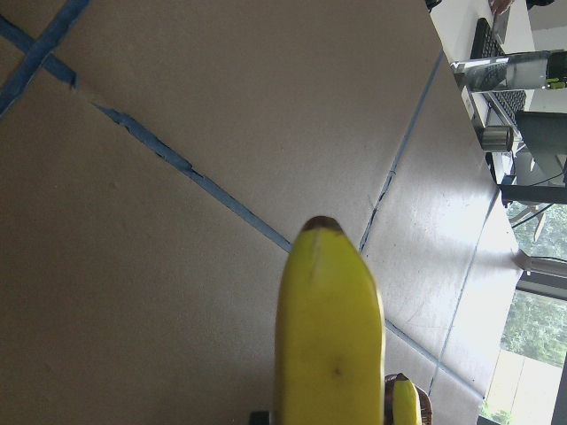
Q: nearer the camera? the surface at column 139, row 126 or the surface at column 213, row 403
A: surface at column 139, row 126
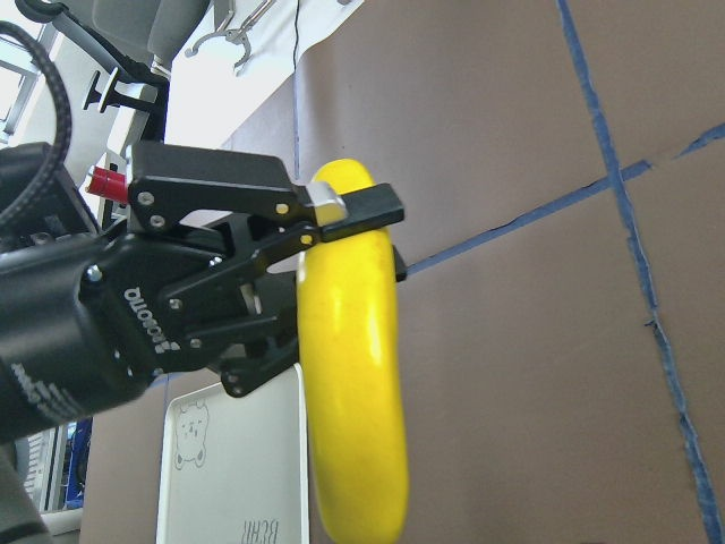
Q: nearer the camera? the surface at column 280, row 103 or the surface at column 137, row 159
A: surface at column 137, row 159
